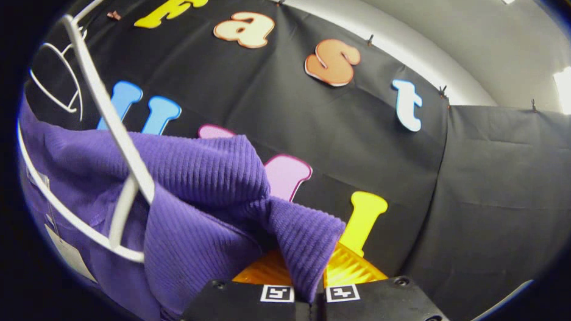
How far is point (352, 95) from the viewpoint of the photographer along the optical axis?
2.063 ft

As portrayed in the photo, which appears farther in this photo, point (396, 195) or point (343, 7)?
point (343, 7)

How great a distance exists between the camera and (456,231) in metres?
0.559

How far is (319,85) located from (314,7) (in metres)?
1.213

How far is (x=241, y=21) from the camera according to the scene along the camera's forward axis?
577 mm

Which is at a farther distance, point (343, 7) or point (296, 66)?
point (343, 7)

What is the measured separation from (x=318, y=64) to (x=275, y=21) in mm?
310

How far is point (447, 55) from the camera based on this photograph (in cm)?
124.9

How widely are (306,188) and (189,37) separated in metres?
0.732

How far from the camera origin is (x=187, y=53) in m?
0.513

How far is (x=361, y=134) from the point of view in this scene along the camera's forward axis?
1.990ft

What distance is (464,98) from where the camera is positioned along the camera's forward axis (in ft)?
3.740

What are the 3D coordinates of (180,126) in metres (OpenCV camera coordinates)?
(-0.299, -0.100, 0.485)

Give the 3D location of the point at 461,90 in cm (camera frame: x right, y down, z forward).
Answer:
(166.1, -71.4, 115.7)

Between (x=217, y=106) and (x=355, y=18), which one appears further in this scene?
(x=355, y=18)

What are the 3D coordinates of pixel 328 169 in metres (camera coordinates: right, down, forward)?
(0.125, 0.030, 0.556)

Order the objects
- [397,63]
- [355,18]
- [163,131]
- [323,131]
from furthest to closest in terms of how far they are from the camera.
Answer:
[355,18] → [397,63] → [323,131] → [163,131]

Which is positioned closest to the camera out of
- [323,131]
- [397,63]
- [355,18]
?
[323,131]

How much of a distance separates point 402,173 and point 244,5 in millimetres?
1067

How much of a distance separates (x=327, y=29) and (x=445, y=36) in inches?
63.67

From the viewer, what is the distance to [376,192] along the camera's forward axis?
0.580 m

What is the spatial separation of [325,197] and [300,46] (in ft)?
2.036

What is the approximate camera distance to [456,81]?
116.6cm
